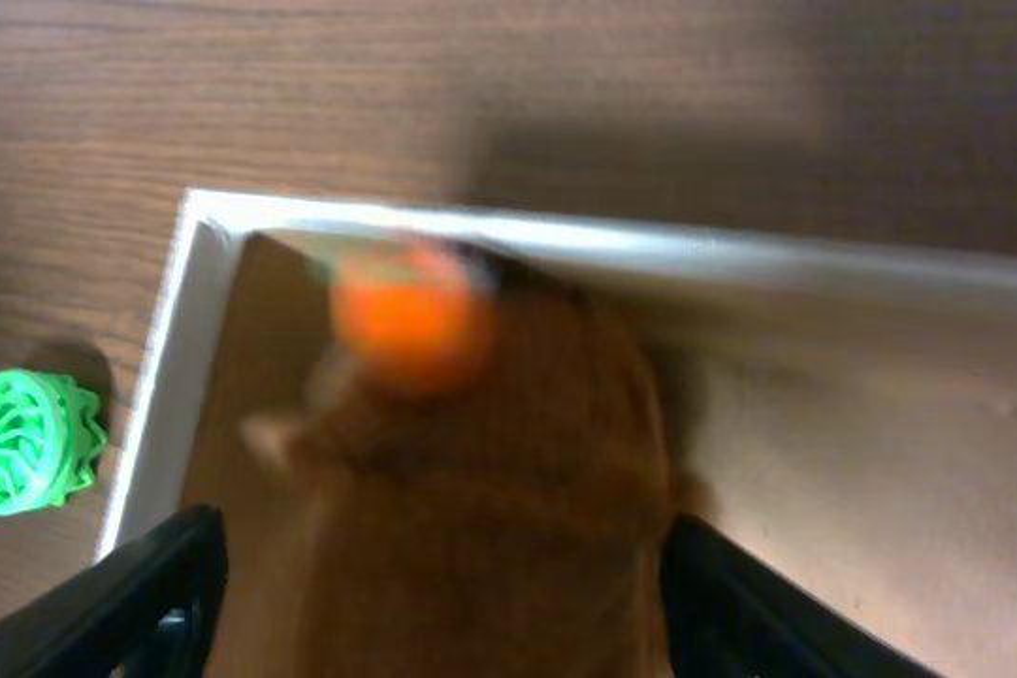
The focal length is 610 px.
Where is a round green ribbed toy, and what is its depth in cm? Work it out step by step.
Position in the image: (29, 435)
Opposite edges: (14, 369), (39, 508)
Apparent size = √((39 - 14)² + (508 - 369)²) = 141 px
Real size ≈ 5.1 cm
Depth = focal length × real size / apparent size = 610 × 5.1 / 141 = 22.1 cm
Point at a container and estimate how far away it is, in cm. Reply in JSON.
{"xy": [923, 492], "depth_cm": 14.3}
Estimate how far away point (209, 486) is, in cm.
11.0
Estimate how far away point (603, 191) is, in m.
0.18
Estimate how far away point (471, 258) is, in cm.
9.1
